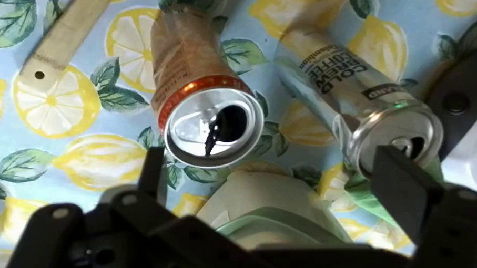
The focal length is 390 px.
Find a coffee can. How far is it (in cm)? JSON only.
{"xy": [355, 84], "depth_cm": 24.8}
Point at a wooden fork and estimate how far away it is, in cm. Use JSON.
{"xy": [87, 7], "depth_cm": 29.9}
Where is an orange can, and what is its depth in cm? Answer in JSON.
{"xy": [199, 79], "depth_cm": 19.5}
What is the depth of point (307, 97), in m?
0.29
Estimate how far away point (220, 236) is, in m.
0.09
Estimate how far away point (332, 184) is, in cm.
44.6
